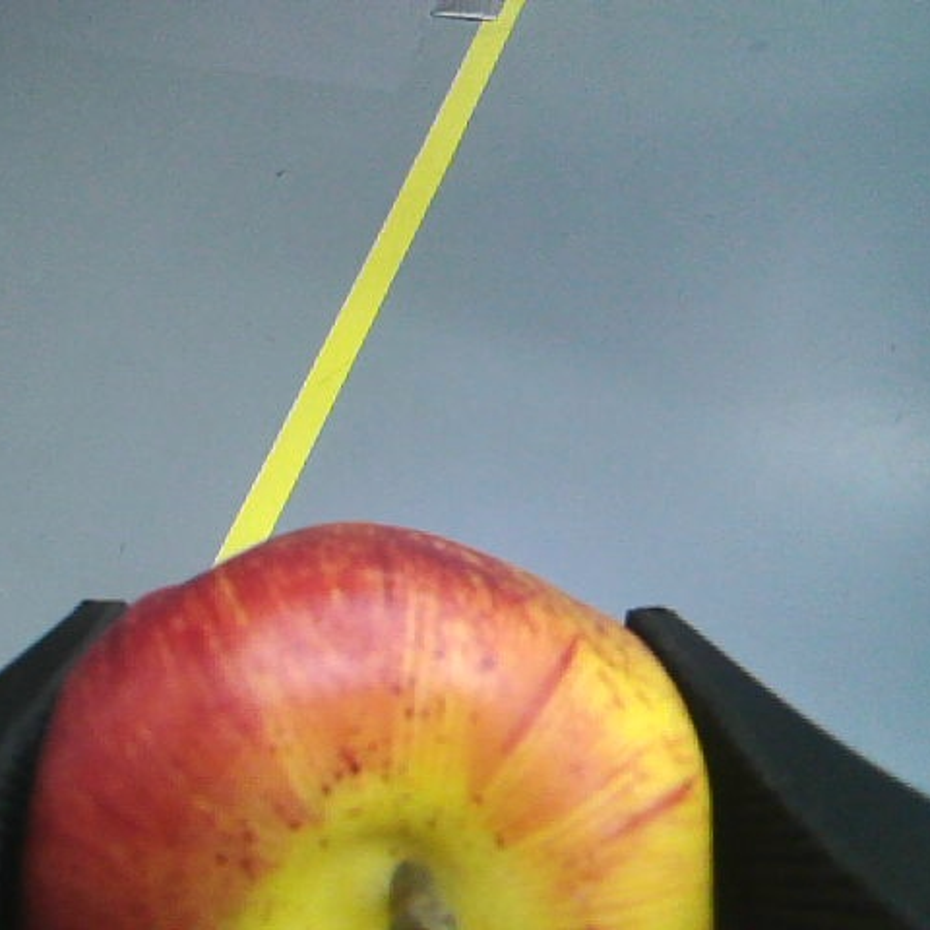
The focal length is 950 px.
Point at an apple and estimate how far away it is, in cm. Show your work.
Pixel: (365, 727)
Endpoints: (51, 726), (690, 726)
Apparent size = 690 - 51 = 639 px
Real size ≈ 6.3 cm
Distance = focal length × real size / apparent size = 950 × 6.3 / 639 = 9.4 cm
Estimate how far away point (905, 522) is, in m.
1.104
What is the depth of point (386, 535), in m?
0.104
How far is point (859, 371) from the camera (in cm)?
120.5
